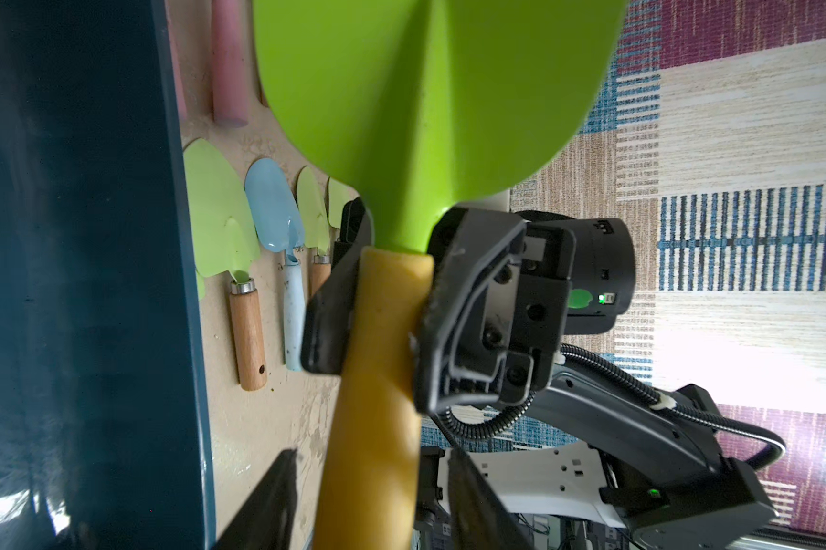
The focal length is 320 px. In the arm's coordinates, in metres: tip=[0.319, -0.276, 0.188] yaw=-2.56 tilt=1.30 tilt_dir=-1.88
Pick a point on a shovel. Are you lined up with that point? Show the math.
Shovel: pixel (432, 81)
Where the gripper would land, going straight down: (46, 392)
Gap right in the picture ≈ -0.032 m, ignoring height (the point only appears right of the landing spot because of the viewpoint)
Gap up in the picture ≈ 0.081 m
Picture right, in the arm's axes = (cos(yaw), sin(yaw)) = (cos(-2.56), sin(-2.56)) = (-0.836, -0.549)
Picture up, in the arm's axes = (-sin(yaw), cos(yaw)) = (0.549, -0.836)
Move = gap right * picture right + gap up * picture up = -0.032 * (-0.836, -0.549) + 0.081 * (0.549, -0.836) = (0.071, -0.050) m
Goal = tip + move = (0.319, -0.276) + (0.071, -0.050) = (0.390, -0.326) m
Distance to move = sqrt(0.071^2 + (-0.050)^2) = 0.087 m
Lined up (within 0.02 m)? 0.087 >= 0.02, so no
